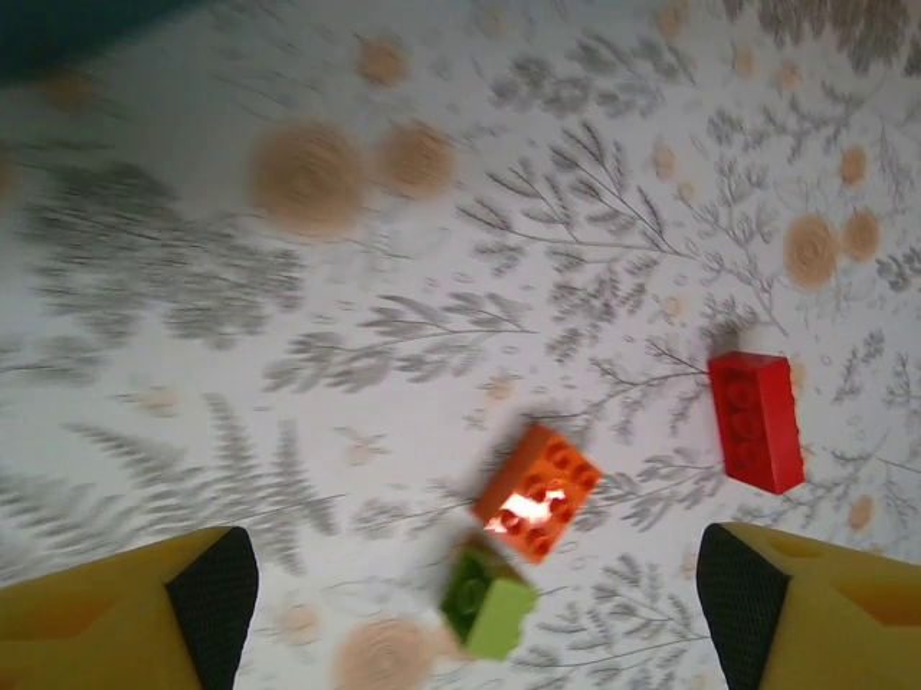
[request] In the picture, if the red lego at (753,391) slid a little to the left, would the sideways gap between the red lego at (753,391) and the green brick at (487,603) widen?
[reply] No
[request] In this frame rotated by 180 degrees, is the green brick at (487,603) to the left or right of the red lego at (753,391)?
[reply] Right
